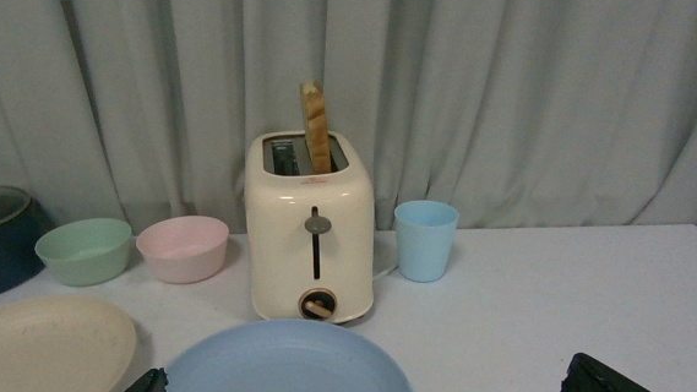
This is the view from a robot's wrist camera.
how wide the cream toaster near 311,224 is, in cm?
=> 12.5 centimeters
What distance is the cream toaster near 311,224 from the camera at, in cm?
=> It's roughly 44.6 centimeters from the lens.
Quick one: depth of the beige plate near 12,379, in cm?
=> The beige plate near 12,379 sits about 46.5 centimeters away.
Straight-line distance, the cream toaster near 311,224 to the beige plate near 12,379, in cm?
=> It's about 32.3 centimeters.
